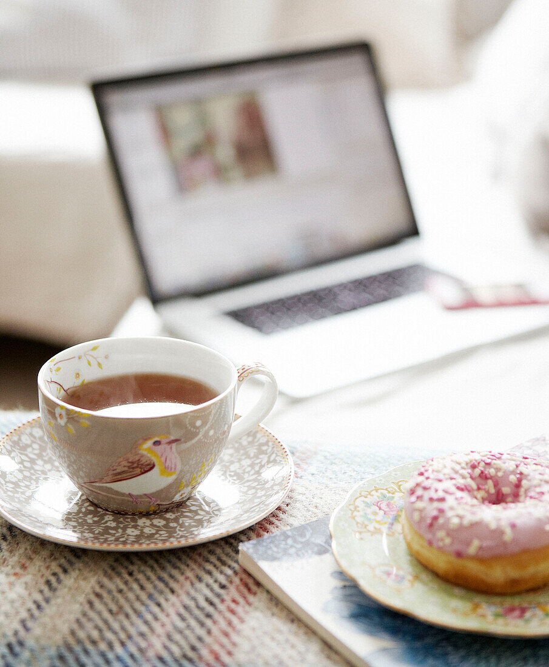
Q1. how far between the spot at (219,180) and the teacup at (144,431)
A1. 550 millimeters

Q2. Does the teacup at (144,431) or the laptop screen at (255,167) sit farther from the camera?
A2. the laptop screen

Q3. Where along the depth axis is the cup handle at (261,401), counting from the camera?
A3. 692 millimeters

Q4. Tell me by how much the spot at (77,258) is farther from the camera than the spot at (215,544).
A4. 791 millimeters

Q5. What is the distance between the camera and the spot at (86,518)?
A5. 641 millimeters

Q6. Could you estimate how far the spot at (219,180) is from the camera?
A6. 1122 millimeters

